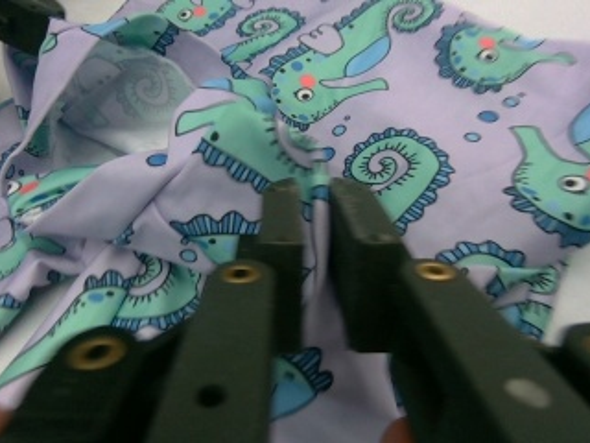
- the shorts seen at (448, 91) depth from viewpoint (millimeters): 191
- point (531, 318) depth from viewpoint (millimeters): 127
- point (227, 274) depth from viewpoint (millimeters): 72
